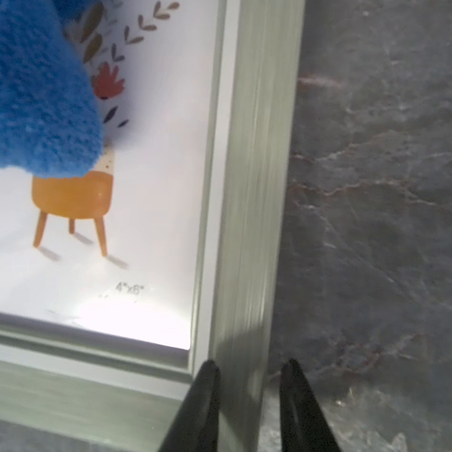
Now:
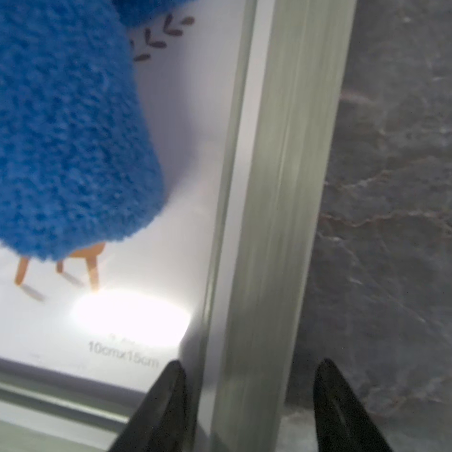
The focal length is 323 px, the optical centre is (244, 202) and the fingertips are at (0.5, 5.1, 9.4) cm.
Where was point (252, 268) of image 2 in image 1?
[232, 237]
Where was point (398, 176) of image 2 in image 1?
[364, 149]
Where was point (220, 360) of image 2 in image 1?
[211, 316]
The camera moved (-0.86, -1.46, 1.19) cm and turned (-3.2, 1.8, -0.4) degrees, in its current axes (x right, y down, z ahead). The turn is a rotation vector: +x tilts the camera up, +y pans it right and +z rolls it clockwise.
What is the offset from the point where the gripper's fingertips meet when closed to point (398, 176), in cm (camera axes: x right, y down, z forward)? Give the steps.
In image 1: (364, 149)
Lens distortion: small
With the camera's turn undone = (364, 149) rotated by (3.2, -1.8, 0.4) degrees = (354, 132)
Disparity in x = 354 - 398 = -44 px
Pixels from centre = 354 - 244 = 110 px
Depth = (focal length * move right - pixels from centre * move ahead) / disparity = (323 * (-0.86) - 110 * 1.19) / (-44) = (-277.78 - 130.9) / (-44) = -408.68 / (-44) = 9.3 cm
Right of the camera = (x - centre x) * depth / focal length = (398 - 244) * 9.3 / 323 = 4.4 cm
Down from the camera = (y - centre y) * depth / focal length = (176 - 202) * 9.3 / 323 = -0.7 cm
Offset = (right, down, depth) - fingertips = (4.4, -0.7, 9.3) - (0.5, 5.1, 9.4) = (3.9, -5.8, -0.1) cm
If I closed now, would that point be between the fingertips? no
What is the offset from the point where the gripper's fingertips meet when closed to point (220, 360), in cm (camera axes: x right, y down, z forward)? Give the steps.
In image 1: (211, 316)
Lens distortion: small
With the camera's turn undone = (211, 316) rotated by (3.2, -1.8, 0.4) degrees = (201, 296)
Disparity in y = 296 - 360 = -64 px
Pixels from centre = 296 - 202 = 94 px
Depth = (focal length * move down - pixels from centre * move ahead) / disparity = (323 * (-1.46) - 94 * 1.19) / (-64) = (-471.58 - 111.86) / (-64) = -583.44 / (-64) = 9.1 cm
Right of the camera: about -0.7 cm
Down from the camera: about 4.2 cm
Offset = (right, down, depth) - fingertips = (-0.7, 4.2, 9.1) - (0.5, 5.1, 9.4) = (-1.2, -0.9, -0.3) cm
If I closed now, would that point be between the fingertips? yes
